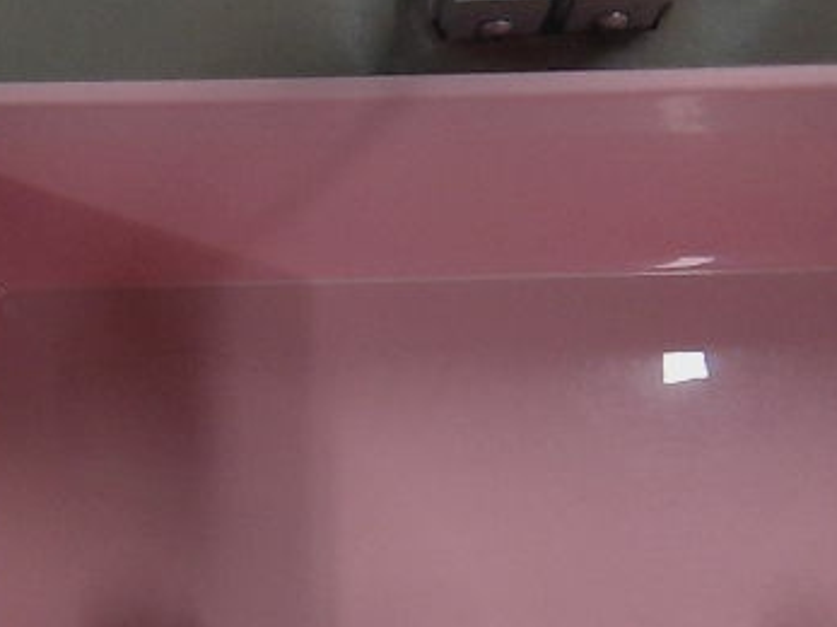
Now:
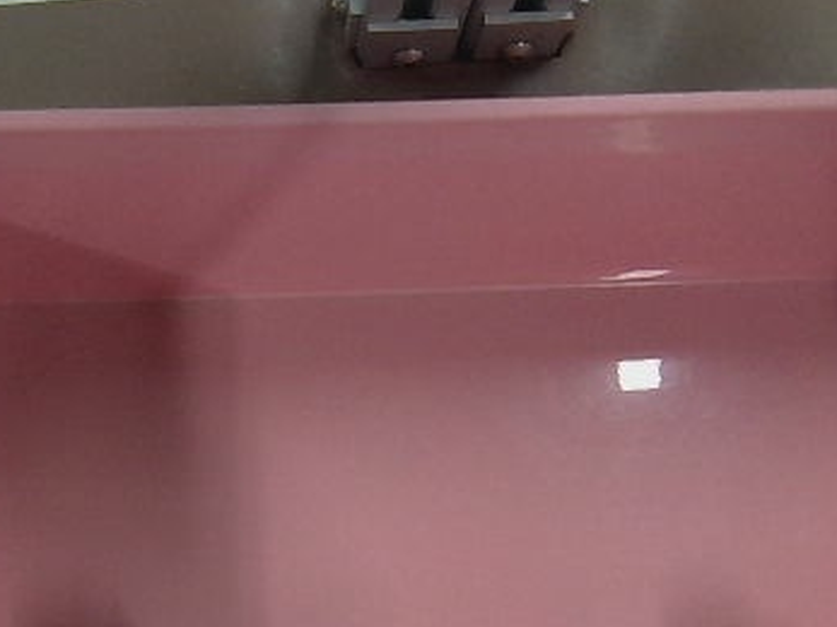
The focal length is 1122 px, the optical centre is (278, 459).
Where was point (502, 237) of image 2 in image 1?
[599, 221]
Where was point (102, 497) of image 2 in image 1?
[169, 491]
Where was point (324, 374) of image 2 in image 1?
[402, 365]
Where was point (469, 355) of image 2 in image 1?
[555, 346]
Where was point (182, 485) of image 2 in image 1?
[252, 480]
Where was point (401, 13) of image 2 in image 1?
out of view
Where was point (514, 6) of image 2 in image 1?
out of view
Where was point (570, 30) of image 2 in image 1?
out of view
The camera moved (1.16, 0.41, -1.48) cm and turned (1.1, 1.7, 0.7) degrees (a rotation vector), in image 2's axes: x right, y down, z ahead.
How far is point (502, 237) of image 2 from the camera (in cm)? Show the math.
Same point in image 1: (599, 221)
Lens distortion: small
Corrected for the turn = (599, 221) rotated by (-1.1, -1.7, -0.7) degrees = (559, 242)
Shift in x = 559 − 502 = 57 px
Pixels from centre = 559 − 278 = 281 px
Depth = (focal length × move right − pixels from centre × move ahead) / shift = (1122 × 1.16 − 281 × (-1.48)) / 57 = (1301.52 − (-415.88)) / 57 = 1717.4 / 57 = 30.1 cm
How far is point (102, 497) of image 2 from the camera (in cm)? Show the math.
Same point in image 1: (169, 491)
Lens distortion: small
Corrected for the turn = (169, 491) rotated by (-1.1, -1.7, -0.7) degrees = (136, 514)
Shift in x = 136 − 102 = 34 px
Pixels from centre = 136 − 278 = -142 px
Depth = (focal length × move right − pixels from centre × move ahead) / shift = (1122 × 1.16 − (-142) × (-1.48)) / 34 = (1301.52 − 210.16) / 34 = 1091.36 / 34 = 32.1 cm
